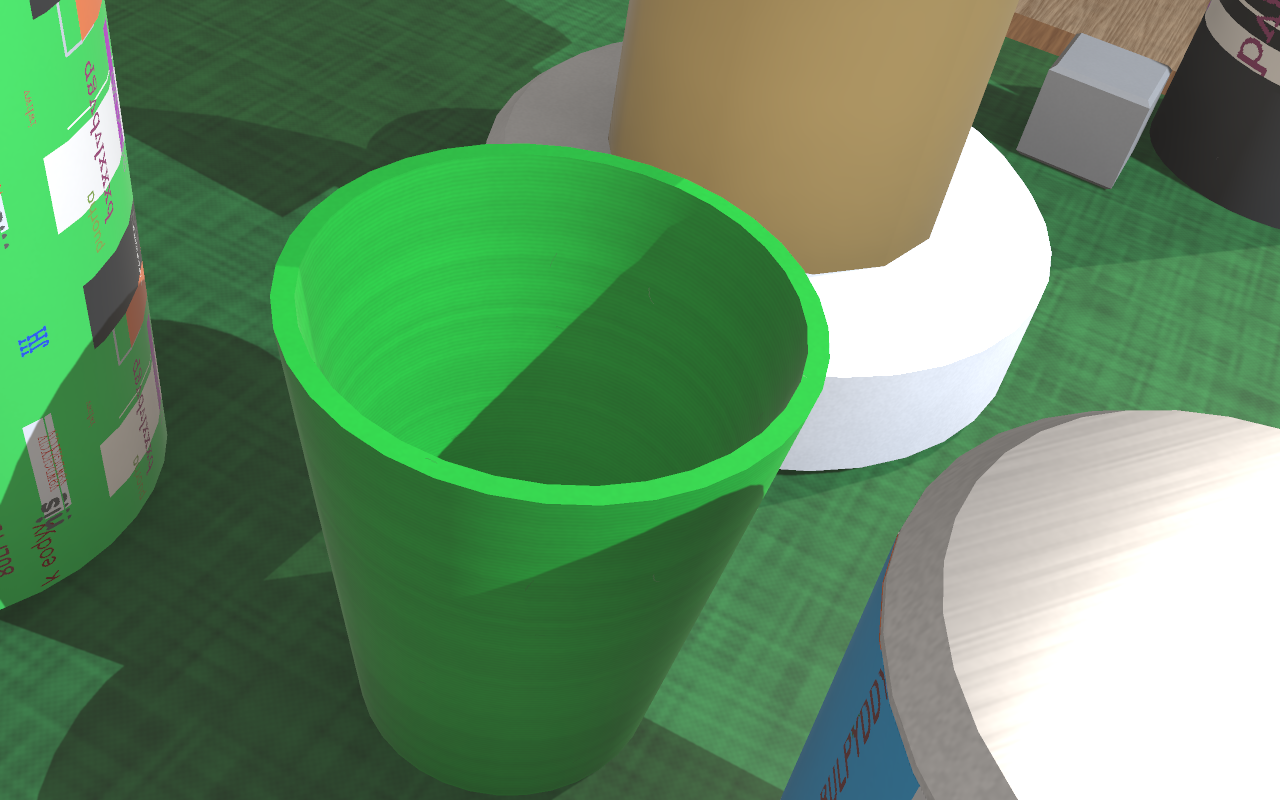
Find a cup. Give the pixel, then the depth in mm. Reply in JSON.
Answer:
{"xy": [543, 381], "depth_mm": 220}

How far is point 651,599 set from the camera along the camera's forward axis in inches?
6.61

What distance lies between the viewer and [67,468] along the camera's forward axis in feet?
0.678

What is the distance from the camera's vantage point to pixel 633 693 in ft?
0.637

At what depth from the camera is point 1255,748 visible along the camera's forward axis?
0.102 meters

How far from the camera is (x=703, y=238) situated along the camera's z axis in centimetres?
19.5

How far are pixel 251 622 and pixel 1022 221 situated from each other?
0.624 feet

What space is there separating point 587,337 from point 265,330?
100mm

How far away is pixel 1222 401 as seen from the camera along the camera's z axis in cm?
31.5

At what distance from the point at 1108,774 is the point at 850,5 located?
0.535ft

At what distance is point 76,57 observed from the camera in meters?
0.175

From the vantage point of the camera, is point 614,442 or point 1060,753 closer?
point 1060,753

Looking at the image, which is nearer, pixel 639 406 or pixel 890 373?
pixel 639 406

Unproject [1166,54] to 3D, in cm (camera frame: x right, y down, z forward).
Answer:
(96.1, -63.1, 232.7)

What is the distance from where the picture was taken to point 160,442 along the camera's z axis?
23.8 cm

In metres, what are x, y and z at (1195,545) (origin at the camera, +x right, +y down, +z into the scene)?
(0.051, 0.013, 0.118)

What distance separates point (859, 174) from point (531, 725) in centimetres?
12.7

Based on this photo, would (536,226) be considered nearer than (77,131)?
No
